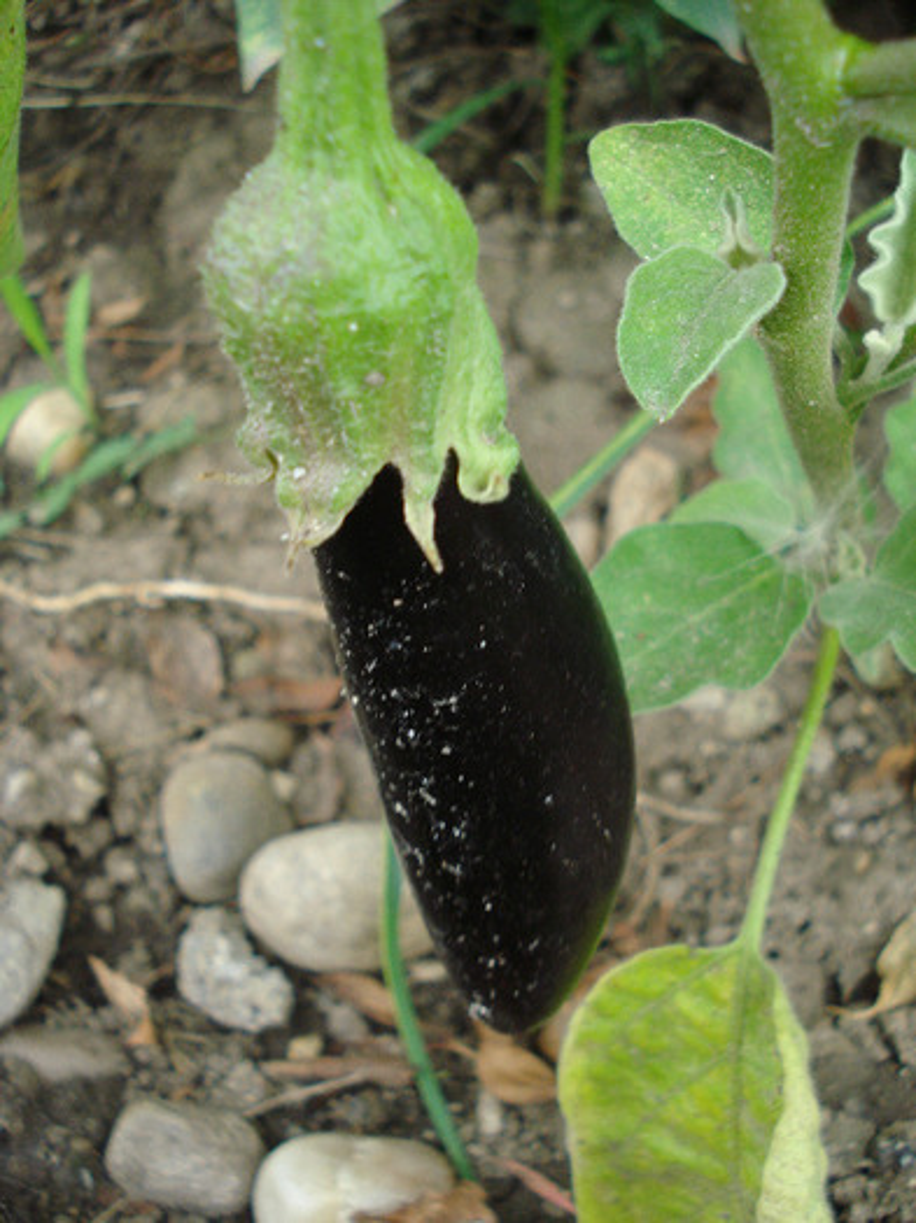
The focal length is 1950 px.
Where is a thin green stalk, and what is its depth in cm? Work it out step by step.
Position in the image: (413, 1026)
Opposite edges: (385, 839), (462, 1179)
Size in pixels = √((462 − 385)² + (1179 − 839)²) = 349 px
Physical size ≈ 8.8 cm
Distance = focal length × physical size ÷ size in pixels = 1950 × 8.8 ÷ 349 = 49.2 cm
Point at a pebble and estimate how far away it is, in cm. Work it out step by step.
Position in the image: (346, 1177)
Opposite edges: (255, 1189), (448, 1168)
Size in pixels = √((448 − 255)² + (1189 − 1168)²) = 194 px
Physical size ≈ 4.7 cm
Distance = focal length × physical size ÷ size in pixels = 1950 × 4.7 ÷ 194 = 47.2 cm
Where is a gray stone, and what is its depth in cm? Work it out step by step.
Position in the image: (325, 898)
Opposite edges: (245, 870), (427, 935)
Size in pixels = √((427 − 245)² + (935 − 870)²) = 193 px
Physical size ≈ 5.2 cm
Distance = focal length × physical size ÷ size in pixels = 1950 × 5.2 ÷ 193 = 52.5 cm
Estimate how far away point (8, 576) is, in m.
0.604
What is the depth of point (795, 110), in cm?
35.1
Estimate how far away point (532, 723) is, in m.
0.402
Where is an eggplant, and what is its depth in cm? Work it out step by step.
Position in the image: (488, 732)
Opposite edges: (451, 462), (548, 1012)
Size in pixels = √((548 − 451)² + (1012 − 462)²) = 558 px
Physical size ≈ 11.6 cm
Distance = focal length × physical size ÷ size in pixels = 1950 × 11.6 ÷ 558 = 40.5 cm
